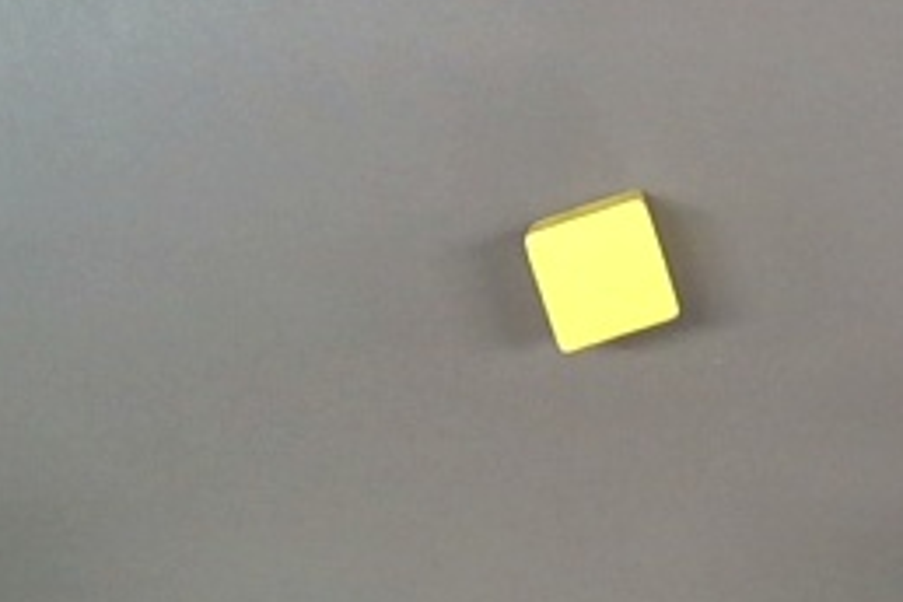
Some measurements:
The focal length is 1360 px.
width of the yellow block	2.0 inches
